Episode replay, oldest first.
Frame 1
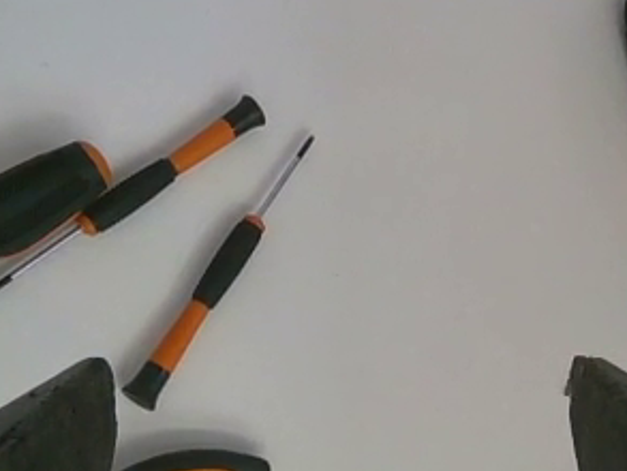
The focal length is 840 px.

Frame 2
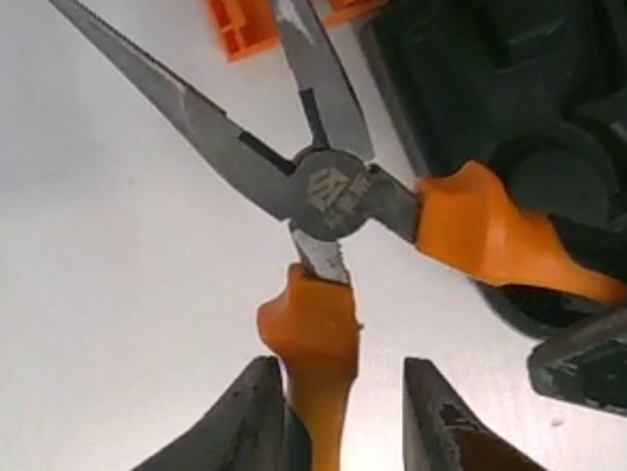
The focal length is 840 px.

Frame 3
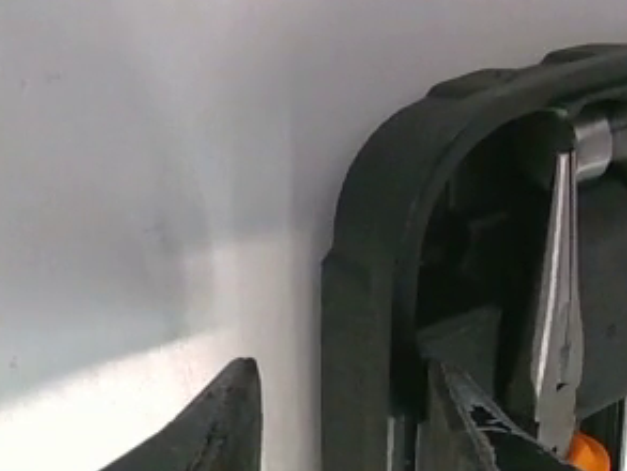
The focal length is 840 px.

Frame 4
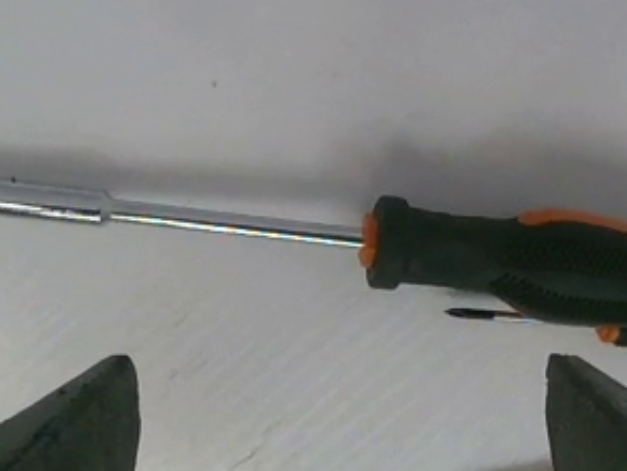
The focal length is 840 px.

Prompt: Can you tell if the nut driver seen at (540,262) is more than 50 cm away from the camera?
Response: no

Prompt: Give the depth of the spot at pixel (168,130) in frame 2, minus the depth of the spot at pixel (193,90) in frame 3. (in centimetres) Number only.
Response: 9.1

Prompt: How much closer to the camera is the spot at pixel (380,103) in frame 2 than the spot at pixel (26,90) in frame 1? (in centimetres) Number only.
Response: 11.1

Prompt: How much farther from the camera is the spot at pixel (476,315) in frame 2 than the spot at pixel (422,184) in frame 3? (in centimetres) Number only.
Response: 12.5

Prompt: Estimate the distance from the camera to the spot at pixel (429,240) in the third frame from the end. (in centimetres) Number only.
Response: 14.3

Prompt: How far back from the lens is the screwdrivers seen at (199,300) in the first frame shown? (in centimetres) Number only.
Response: 35.7

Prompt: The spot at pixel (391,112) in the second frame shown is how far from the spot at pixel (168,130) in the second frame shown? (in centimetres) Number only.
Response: 6.2

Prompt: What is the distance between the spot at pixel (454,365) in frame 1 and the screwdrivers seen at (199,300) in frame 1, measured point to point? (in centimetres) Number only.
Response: 12.9

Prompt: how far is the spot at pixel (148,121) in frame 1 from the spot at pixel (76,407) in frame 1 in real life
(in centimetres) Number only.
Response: 26.0

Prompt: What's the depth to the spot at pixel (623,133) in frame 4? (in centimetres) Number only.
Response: 23.5

